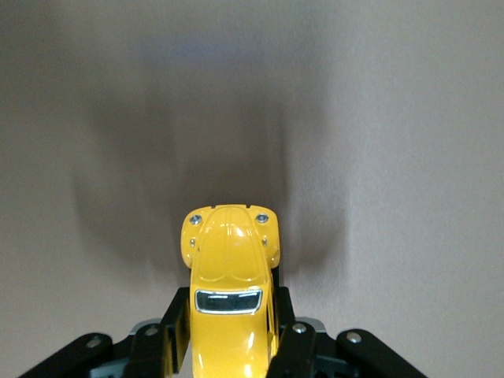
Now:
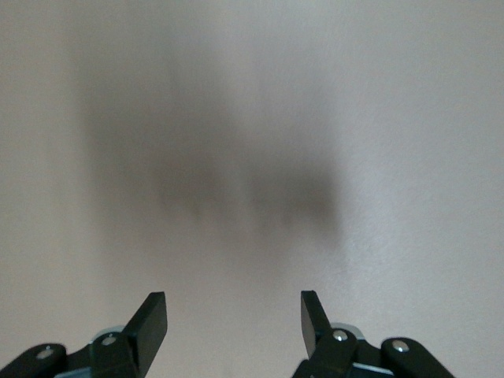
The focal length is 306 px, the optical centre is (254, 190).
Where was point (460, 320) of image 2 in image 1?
out of view
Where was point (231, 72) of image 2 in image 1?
[319, 201]
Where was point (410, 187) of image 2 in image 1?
out of view
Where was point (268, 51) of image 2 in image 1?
[388, 175]
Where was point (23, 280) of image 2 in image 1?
out of view
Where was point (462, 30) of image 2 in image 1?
out of view
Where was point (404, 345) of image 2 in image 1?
on the gripper
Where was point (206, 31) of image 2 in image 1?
[284, 117]
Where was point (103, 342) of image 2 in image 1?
on the gripper
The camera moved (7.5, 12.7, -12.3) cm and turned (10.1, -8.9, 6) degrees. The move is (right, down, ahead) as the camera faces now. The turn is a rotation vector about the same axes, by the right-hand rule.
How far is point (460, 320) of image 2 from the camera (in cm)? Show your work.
Match in image 1: out of view, so can't triangulate
Depth ≈ 22.8 cm
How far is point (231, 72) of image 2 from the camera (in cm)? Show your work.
Match in image 1: (319, 201)
Lens distortion: small
Without the rotation = (319, 201) rotated by (-10.1, 8.9, -6) degrees = (377, 248)
Disparity in y = 248 - 72 = 176 px
Pixels from centre = 248 - 190 = 58 px
Depth = (focal length · move down - pixels from centre · move ahead) / disparity = (306 · 12.7 - 58 · (-12.3)) / 176 = (3886.2 - (-713.4)) / 176 = 4599.6 / 176 = 26.1 cm
